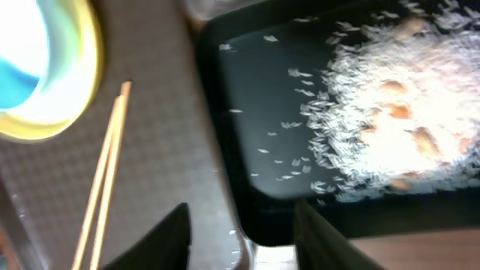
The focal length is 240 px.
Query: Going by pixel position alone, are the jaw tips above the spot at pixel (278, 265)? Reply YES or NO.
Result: YES
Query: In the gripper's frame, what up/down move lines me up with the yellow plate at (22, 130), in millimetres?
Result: 34 millimetres down
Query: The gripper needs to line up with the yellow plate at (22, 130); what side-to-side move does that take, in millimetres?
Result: 233 millimetres left
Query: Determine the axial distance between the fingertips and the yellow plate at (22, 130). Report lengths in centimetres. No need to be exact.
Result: 16 centimetres
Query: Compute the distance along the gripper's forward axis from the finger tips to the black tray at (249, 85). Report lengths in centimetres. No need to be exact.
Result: 14 centimetres
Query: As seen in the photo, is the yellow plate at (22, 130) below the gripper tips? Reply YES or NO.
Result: NO
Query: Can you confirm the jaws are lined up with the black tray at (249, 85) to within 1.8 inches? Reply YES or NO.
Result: YES
